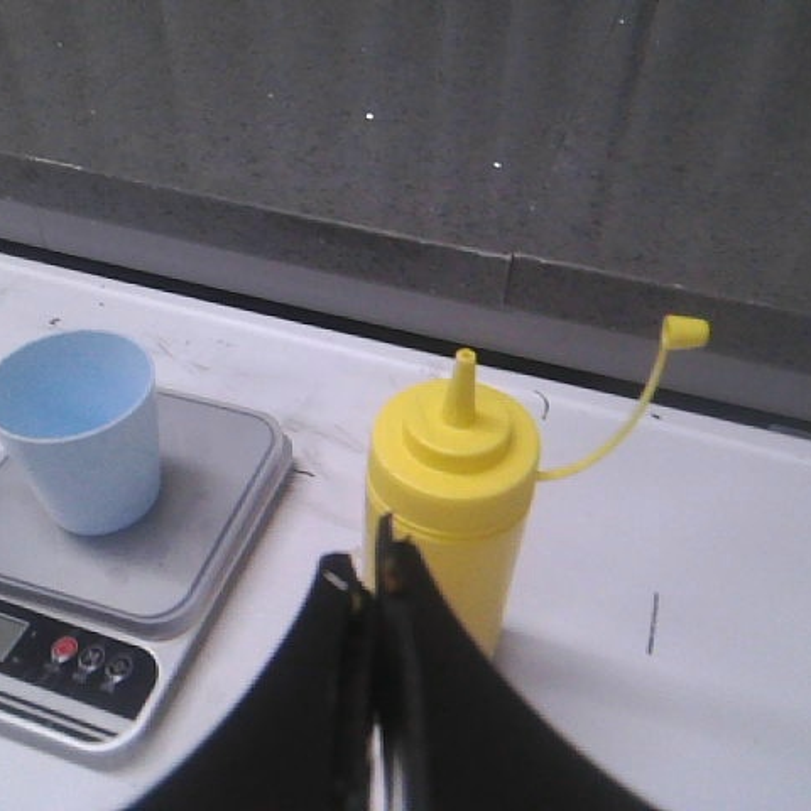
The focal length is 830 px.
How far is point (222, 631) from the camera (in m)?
0.416
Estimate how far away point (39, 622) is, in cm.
39.6
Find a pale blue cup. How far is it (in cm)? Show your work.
Pixel: (70, 401)
Opposite edges: (65, 334), (78, 532)
Size in pixels = sqrt((78 - 65)^2 + (532 - 334)^2) = 198 px
True size ≈ 9.6 cm
Depth = focal length * true size / size in pixels = 830 * 9.6 / 198 = 40.2 cm
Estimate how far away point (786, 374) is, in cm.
50.5
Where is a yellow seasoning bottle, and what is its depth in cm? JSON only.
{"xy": [453, 446], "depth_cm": 28.6}
